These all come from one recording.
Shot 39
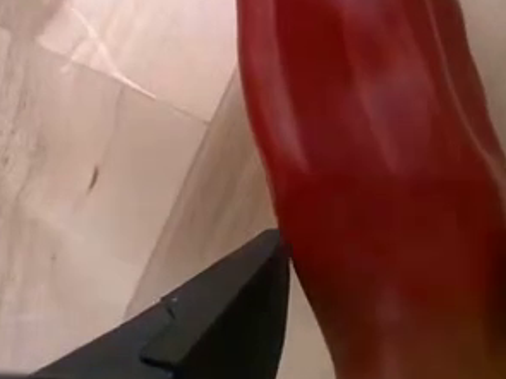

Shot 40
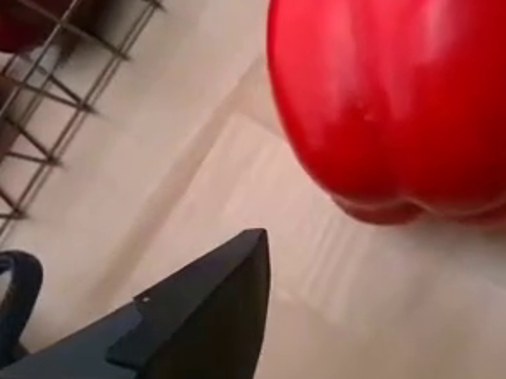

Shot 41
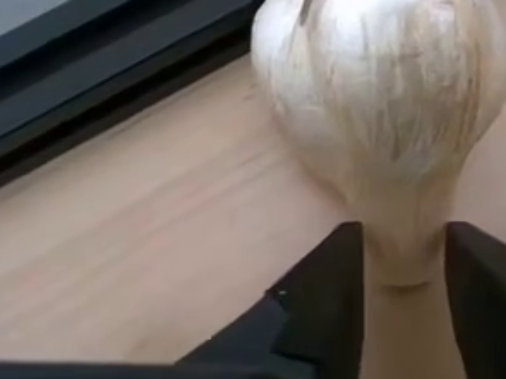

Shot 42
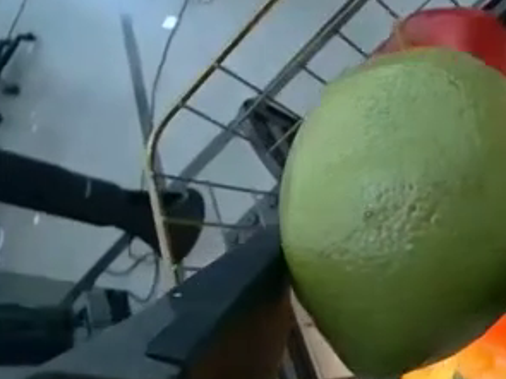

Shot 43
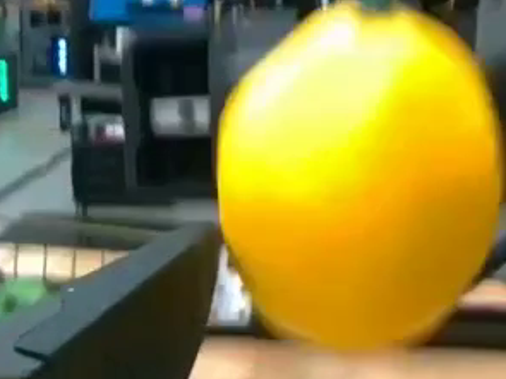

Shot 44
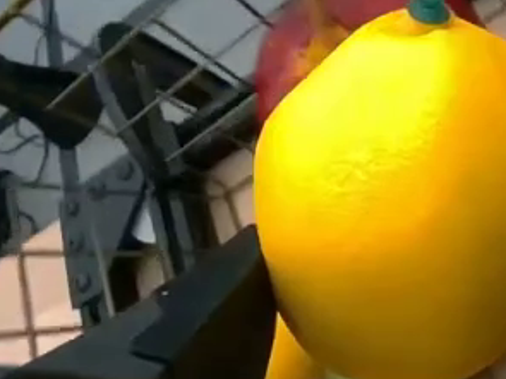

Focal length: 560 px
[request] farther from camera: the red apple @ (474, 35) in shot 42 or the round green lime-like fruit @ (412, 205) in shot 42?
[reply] the red apple
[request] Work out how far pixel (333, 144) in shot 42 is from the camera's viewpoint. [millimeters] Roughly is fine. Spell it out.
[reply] eighty-five millimetres
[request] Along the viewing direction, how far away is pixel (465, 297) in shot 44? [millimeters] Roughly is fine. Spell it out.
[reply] seventy-six millimetres
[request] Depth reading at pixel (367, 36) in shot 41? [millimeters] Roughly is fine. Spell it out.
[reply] seventy-six millimetres
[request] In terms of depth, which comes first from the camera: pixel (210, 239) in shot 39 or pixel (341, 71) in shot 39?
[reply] pixel (341, 71) in shot 39
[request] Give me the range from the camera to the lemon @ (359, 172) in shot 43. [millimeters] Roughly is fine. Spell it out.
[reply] eighty-one millimetres
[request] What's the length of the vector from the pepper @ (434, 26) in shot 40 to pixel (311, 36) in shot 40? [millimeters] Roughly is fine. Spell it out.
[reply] twenty-seven millimetres
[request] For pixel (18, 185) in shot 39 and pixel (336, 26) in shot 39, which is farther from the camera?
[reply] pixel (18, 185) in shot 39
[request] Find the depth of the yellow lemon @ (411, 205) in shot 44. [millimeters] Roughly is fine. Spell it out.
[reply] seventy-three millimetres
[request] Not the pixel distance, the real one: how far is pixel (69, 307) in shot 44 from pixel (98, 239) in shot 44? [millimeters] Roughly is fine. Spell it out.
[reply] forty-one millimetres
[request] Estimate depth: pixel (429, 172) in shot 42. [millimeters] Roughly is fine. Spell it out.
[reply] seventy-seven millimetres
